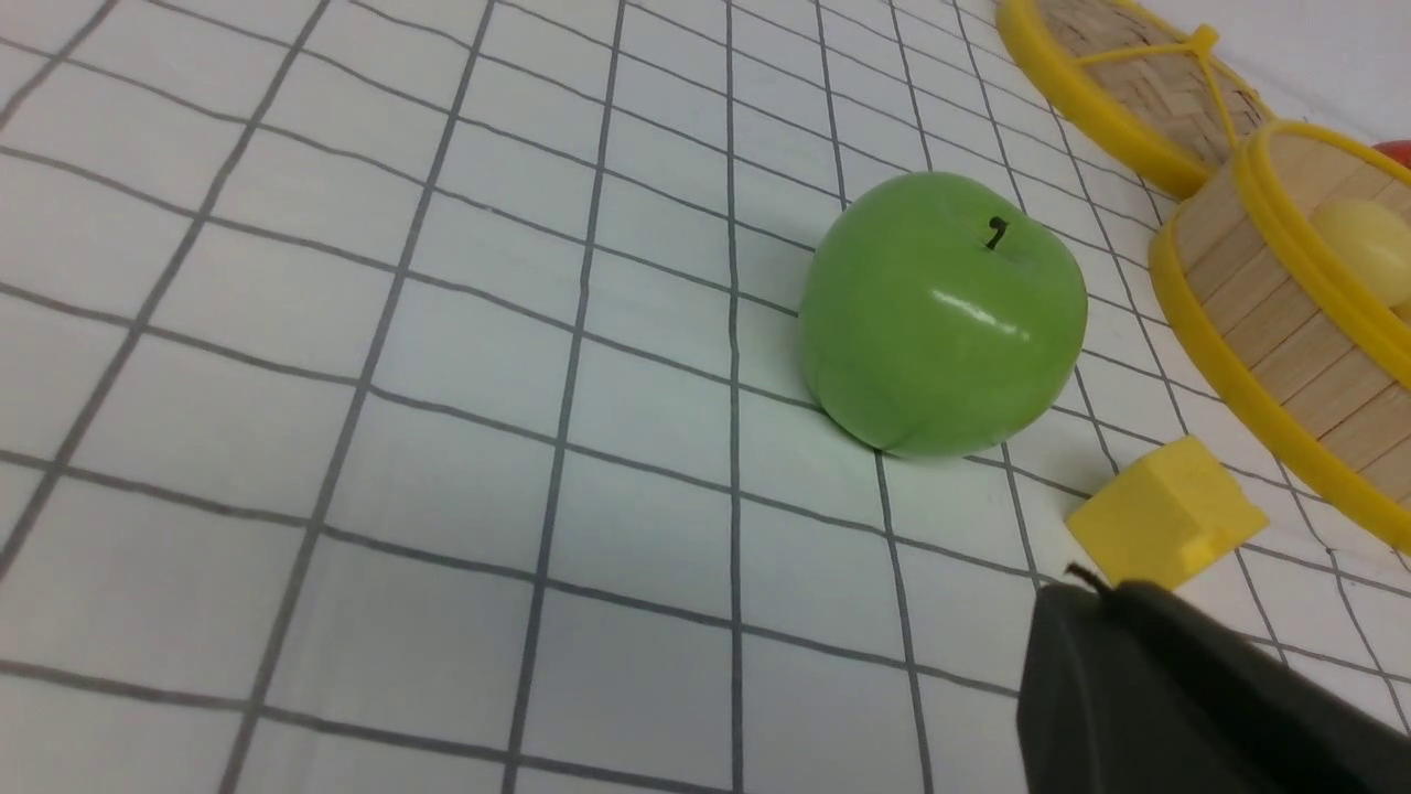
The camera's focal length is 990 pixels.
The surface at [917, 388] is 39 mm above the tabletop.
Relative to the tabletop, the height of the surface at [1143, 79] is 22 mm.
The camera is 193 mm above the tabletop.
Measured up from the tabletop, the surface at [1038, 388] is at 49 mm.
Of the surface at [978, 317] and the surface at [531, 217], the surface at [978, 317] is higher.
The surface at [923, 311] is 56 mm above the tabletop.
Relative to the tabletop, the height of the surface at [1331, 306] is 51 mm.
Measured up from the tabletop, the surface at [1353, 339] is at 49 mm.
